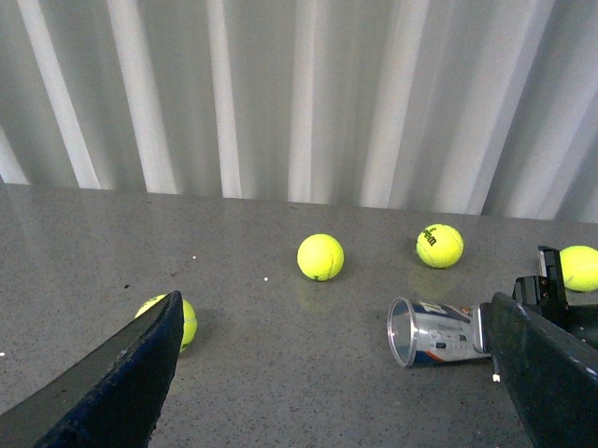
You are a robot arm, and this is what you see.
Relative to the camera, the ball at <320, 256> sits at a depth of 21 inches.
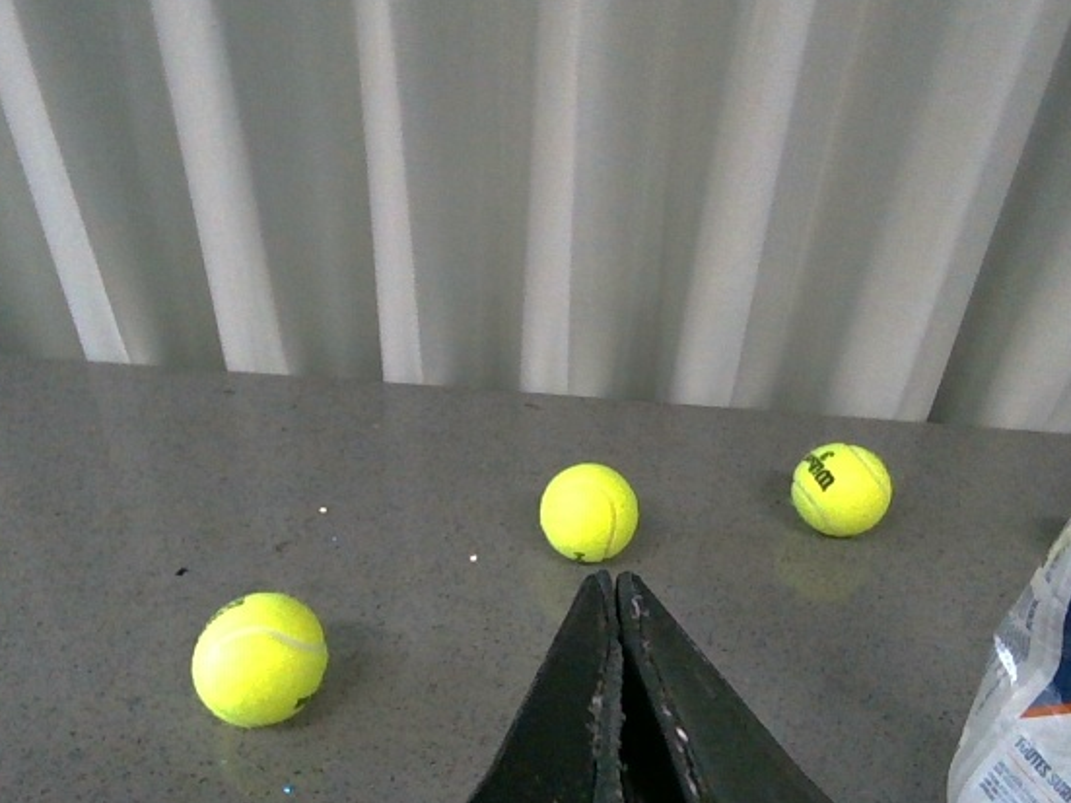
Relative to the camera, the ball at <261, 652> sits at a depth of 15 inches.
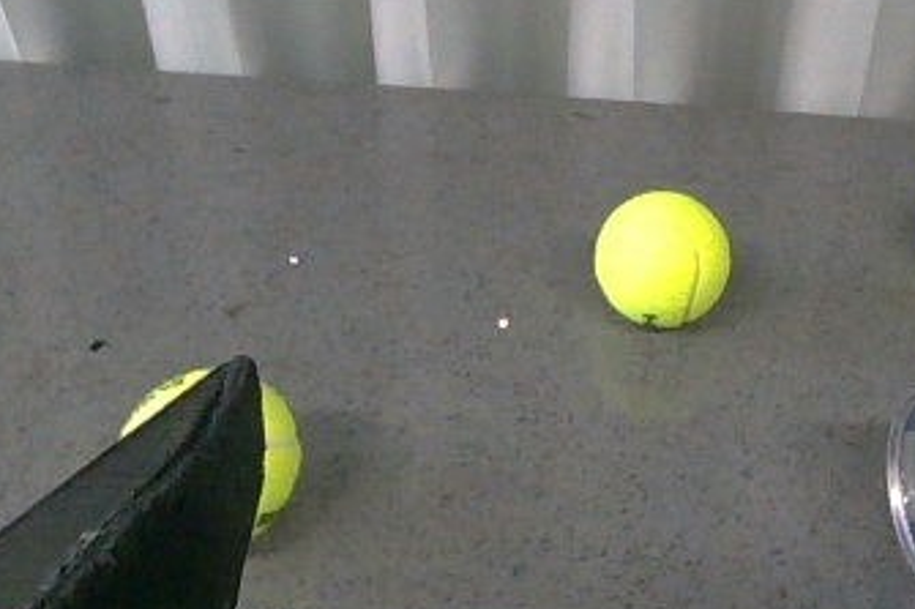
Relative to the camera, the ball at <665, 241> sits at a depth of 21 inches.
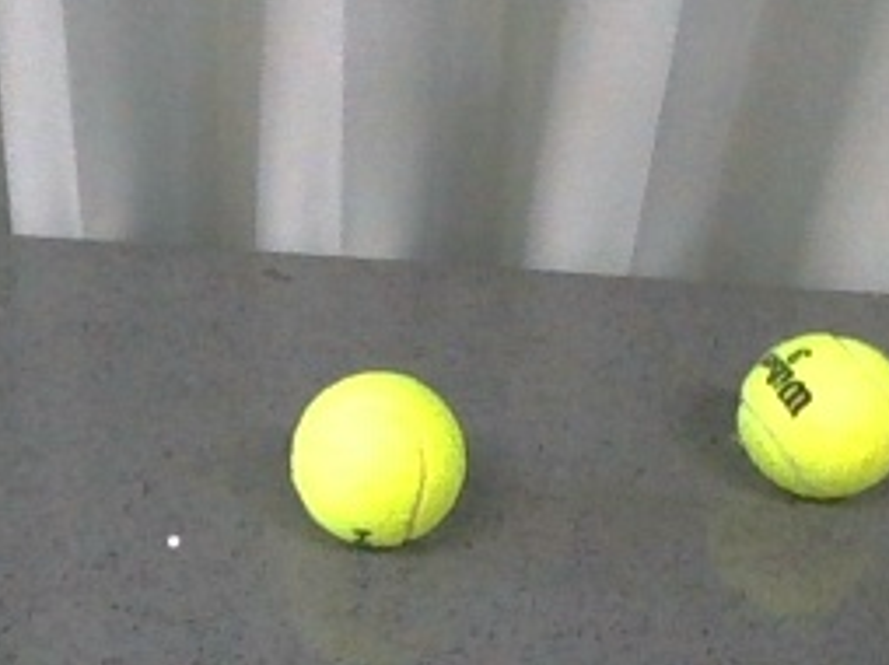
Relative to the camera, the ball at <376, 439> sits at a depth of 21 inches.
